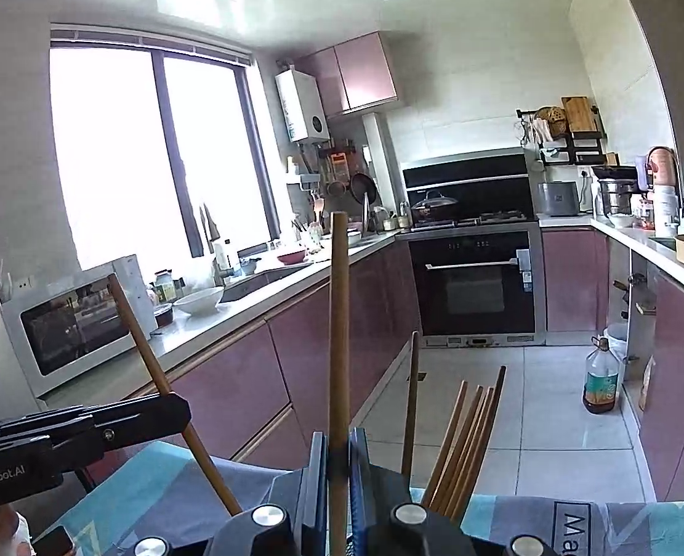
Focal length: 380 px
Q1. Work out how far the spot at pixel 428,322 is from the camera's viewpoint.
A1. 244.0 centimeters.

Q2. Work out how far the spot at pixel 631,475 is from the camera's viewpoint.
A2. 94.6 centimeters.

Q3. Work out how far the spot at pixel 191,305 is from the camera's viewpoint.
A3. 118.5 centimeters.

